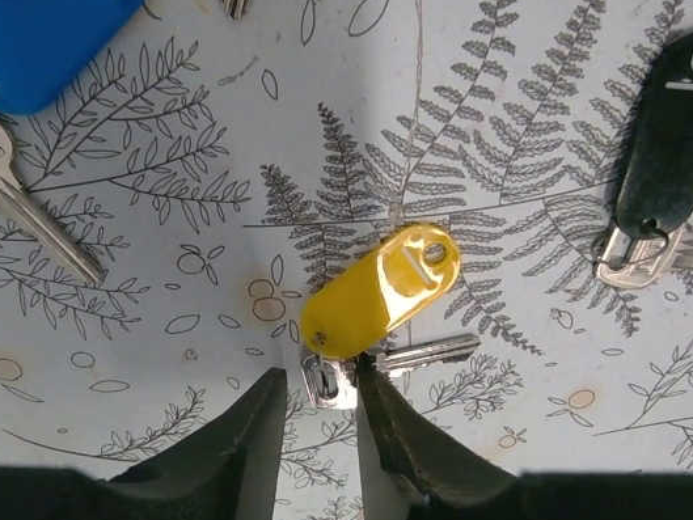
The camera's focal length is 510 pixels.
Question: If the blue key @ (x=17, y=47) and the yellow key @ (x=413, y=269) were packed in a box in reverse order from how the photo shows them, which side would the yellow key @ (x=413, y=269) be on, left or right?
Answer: left

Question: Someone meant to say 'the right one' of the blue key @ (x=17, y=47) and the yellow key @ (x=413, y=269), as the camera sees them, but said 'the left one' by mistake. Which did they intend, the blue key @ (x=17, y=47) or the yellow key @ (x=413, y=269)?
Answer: the yellow key

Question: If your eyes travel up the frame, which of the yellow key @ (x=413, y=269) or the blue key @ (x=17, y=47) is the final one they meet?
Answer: the blue key

